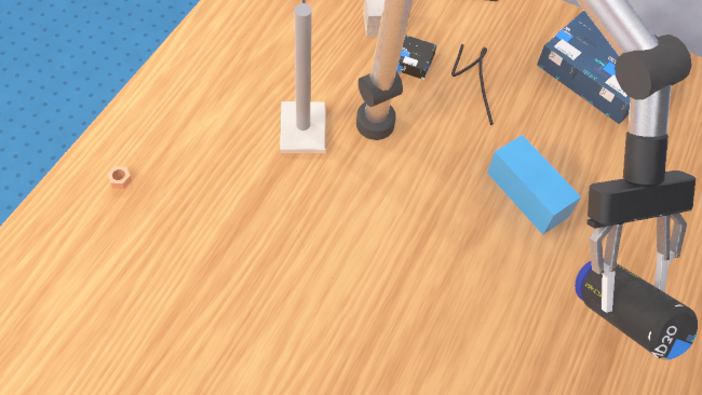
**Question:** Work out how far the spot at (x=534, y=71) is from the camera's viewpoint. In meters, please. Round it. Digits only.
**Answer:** 1.5

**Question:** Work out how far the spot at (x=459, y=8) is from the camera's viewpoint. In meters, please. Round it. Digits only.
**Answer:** 1.6

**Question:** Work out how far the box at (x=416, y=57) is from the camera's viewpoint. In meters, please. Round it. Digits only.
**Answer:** 1.5

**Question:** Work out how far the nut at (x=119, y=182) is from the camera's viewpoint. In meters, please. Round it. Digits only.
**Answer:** 1.3

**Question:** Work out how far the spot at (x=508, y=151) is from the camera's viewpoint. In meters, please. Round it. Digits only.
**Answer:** 1.3

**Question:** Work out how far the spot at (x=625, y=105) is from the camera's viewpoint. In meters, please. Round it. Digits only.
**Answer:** 1.4

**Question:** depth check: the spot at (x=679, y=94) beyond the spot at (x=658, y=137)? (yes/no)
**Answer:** yes

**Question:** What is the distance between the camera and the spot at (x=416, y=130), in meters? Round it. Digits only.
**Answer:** 1.4

